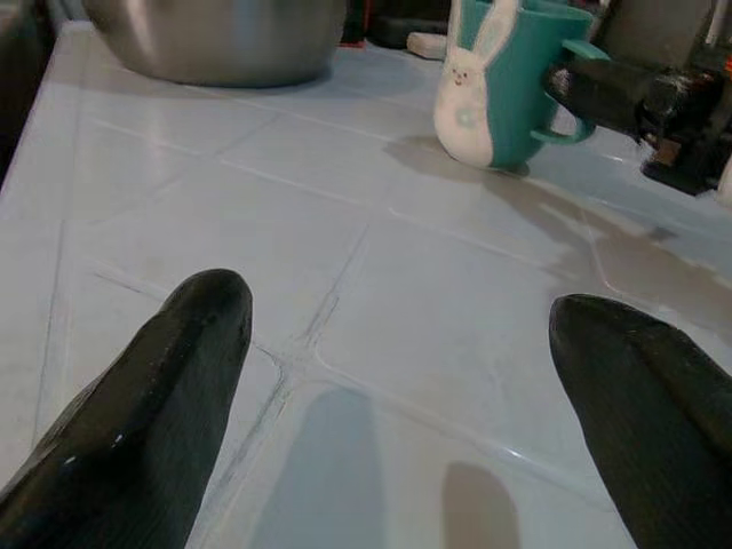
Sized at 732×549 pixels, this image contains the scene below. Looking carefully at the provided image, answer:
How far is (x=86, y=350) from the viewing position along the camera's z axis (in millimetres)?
143

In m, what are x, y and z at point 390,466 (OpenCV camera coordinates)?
(0.005, 0.052, 0.126)

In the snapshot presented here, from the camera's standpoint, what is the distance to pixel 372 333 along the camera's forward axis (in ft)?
0.547

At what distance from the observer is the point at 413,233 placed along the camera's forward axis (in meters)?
0.229

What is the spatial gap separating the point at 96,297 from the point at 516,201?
8.73 inches

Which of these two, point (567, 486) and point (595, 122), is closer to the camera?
point (567, 486)

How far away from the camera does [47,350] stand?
0.141 meters

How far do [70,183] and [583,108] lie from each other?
0.838 ft

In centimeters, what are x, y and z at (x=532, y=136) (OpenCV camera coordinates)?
(9.7, -8.2, 27.9)

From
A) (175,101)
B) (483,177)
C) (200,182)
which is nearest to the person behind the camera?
(200,182)

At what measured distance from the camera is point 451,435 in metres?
0.136

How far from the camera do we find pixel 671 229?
10.88 inches

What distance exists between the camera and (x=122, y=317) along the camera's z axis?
157mm

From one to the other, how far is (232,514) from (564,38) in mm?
264

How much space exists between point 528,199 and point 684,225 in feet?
0.322

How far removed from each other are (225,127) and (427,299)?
210 mm

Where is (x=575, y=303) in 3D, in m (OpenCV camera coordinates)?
(0.041, 0.006, 0.094)

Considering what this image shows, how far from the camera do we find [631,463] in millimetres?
73

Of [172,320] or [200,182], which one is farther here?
[200,182]

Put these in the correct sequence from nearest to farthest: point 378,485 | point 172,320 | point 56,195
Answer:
point 172,320, point 378,485, point 56,195

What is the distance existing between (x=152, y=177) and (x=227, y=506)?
7.38 inches

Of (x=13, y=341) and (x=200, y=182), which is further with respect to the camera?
(x=200, y=182)

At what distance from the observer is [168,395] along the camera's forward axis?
0.062 metres
